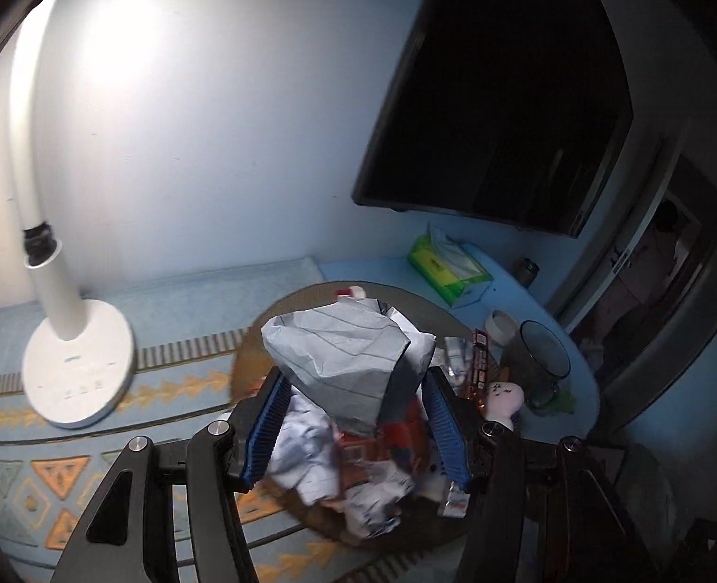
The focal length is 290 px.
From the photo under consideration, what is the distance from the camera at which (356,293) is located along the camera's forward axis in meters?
0.28

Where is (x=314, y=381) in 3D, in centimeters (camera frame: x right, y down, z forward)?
(-1.5, 3.1, 9.4)

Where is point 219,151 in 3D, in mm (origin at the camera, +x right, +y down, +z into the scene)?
(-148, -150, 257)

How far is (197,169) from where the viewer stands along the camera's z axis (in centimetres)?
25.6

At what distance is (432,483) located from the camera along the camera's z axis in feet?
0.61

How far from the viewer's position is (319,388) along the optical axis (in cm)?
9.4

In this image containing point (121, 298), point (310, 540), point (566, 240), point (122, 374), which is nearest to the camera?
point (310, 540)

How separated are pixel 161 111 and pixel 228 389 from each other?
0.29 meters

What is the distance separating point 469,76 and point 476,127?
62mm

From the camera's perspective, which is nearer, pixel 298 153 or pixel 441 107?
pixel 441 107

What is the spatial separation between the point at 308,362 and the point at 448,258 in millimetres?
439

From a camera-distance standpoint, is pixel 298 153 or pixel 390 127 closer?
pixel 390 127

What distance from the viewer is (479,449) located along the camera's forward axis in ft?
0.23

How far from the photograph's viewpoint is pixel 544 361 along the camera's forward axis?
13.91 inches

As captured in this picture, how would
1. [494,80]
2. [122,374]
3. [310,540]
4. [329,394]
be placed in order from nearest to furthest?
[329,394] → [310,540] → [122,374] → [494,80]

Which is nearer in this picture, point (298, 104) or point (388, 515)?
point (388, 515)

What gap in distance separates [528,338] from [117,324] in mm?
526

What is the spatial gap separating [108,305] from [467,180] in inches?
17.75

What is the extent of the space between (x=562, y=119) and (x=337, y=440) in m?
0.51

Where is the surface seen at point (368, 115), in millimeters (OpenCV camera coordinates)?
(13, -219, 311)

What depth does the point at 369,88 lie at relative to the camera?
284 mm

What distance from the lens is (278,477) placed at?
14.8 cm

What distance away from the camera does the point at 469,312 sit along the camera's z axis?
1.591 ft
